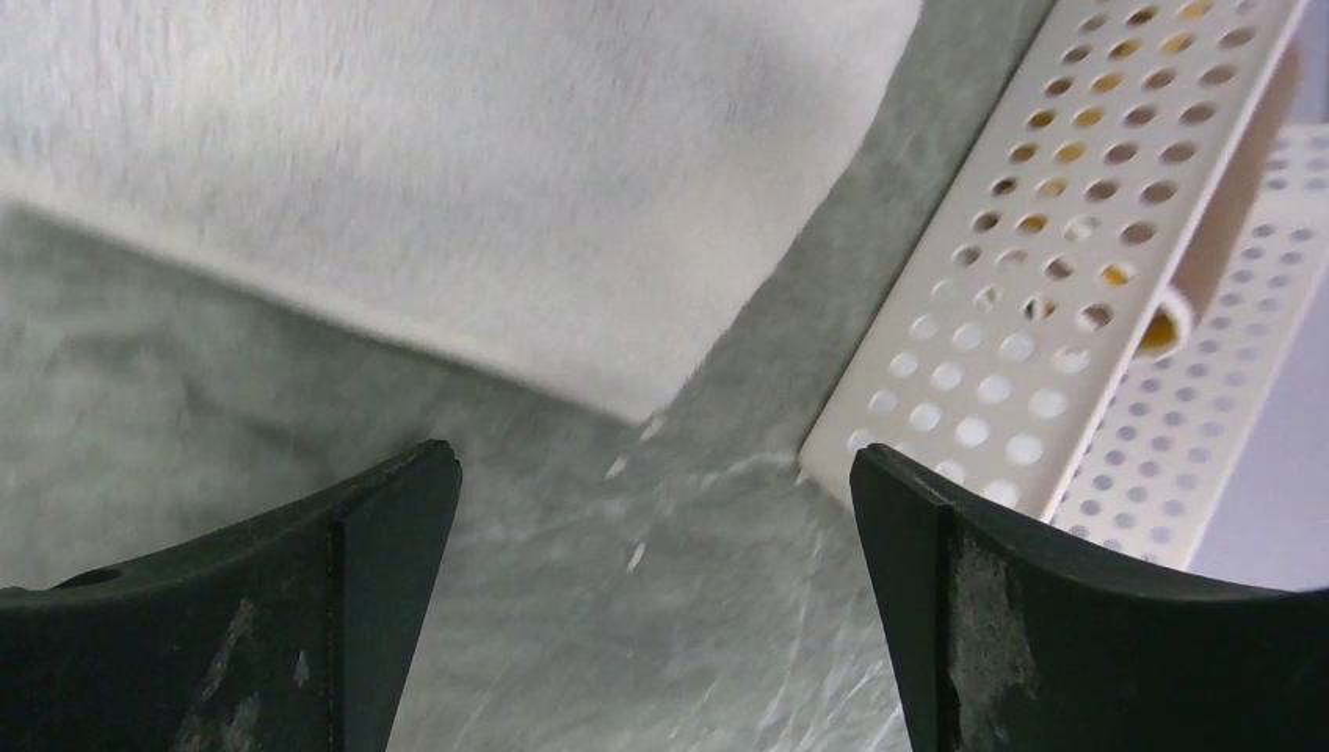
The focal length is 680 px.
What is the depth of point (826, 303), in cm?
22.7
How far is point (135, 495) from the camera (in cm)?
11.7
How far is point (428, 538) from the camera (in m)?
0.13
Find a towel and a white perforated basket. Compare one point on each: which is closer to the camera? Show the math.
Towel: at (514, 180), depth ≈ 14.7 cm
White perforated basket: at (989, 364), depth ≈ 20.7 cm
Depths: 14.7 < 20.7
Answer: towel
